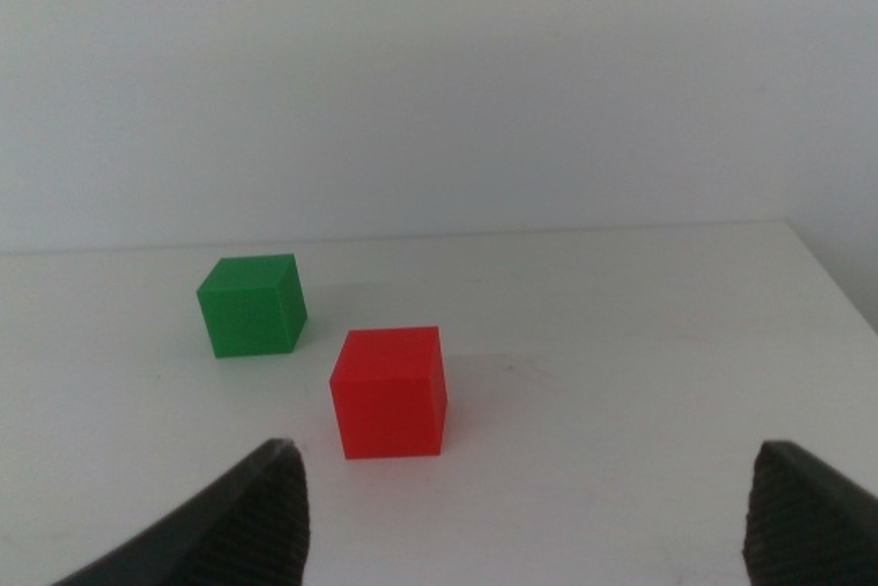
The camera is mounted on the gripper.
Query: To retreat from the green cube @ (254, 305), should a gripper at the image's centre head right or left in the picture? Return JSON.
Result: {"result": "right"}
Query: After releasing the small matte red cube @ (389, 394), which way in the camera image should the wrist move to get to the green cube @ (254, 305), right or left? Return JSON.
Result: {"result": "left"}
